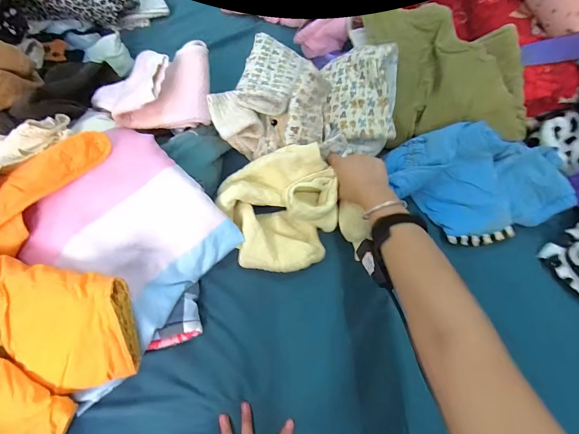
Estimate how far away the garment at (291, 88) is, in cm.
56.8
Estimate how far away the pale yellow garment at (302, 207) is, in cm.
50.4
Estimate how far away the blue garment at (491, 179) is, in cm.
51.1
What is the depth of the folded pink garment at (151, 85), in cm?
53.4
